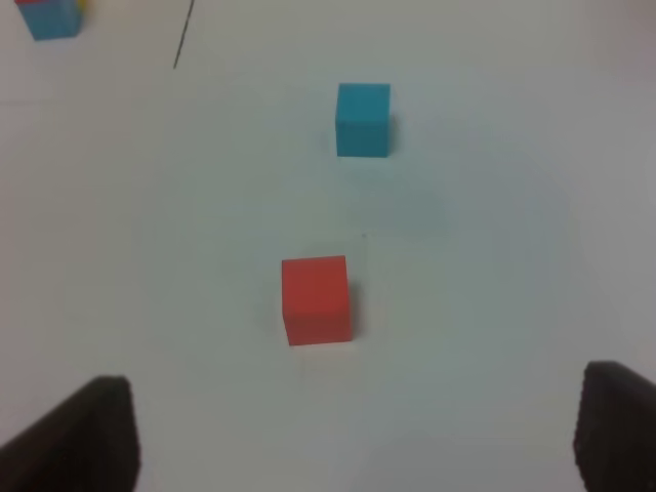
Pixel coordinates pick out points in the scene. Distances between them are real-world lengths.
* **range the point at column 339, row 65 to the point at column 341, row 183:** 6 in
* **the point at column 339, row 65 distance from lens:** 22 in
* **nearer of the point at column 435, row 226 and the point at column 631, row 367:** The point at column 631, row 367
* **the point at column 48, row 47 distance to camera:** 24 in
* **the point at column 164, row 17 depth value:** 25 in
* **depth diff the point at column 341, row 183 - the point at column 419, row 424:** 5 in
